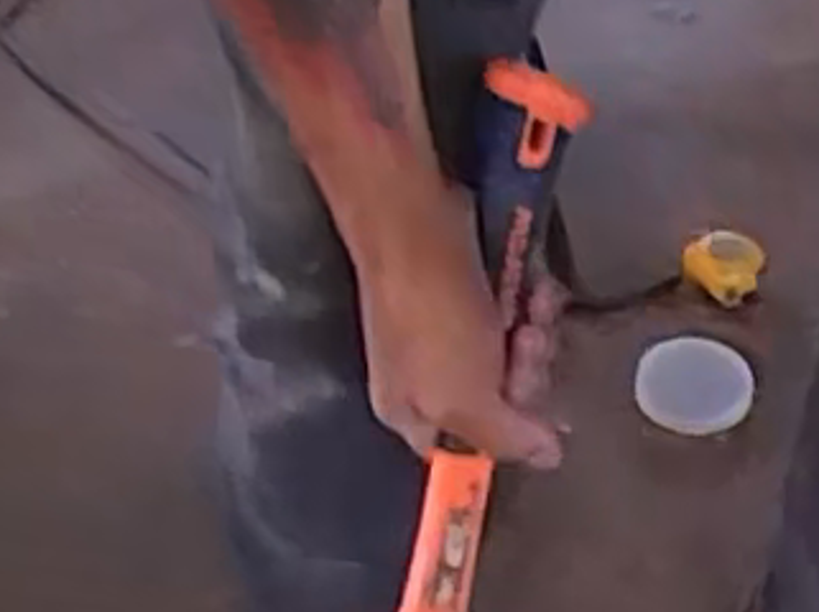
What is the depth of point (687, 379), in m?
1.273
